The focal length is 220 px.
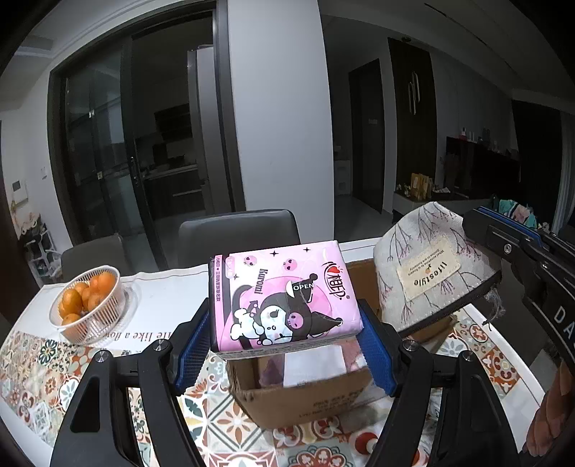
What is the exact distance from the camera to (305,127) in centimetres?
121.0

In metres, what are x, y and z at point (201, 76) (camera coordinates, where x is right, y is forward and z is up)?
(-0.563, 1.098, 1.139)

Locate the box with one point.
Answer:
(306, 402)

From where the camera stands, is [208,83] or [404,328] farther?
[208,83]

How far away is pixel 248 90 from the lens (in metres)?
1.05

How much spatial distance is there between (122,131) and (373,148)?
9.439 ft

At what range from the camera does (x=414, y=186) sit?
208.9 cm

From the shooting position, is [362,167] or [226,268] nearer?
[226,268]

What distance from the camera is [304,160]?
1.30 metres

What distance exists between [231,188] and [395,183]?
193.0 cm

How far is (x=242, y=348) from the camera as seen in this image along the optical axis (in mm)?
85

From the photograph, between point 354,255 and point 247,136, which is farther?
point 247,136

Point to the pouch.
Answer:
(431, 273)

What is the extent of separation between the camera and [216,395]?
0.872 ft

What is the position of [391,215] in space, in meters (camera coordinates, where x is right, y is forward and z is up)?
(1.329, 2.526, 0.359)

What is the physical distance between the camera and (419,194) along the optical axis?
2.03 metres

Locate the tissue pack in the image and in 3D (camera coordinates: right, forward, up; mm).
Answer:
(284, 298), at (0, 97, -24)

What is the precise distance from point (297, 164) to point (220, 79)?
0.73m

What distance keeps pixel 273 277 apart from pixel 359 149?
11.392 feet

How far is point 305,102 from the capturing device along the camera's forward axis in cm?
113.2
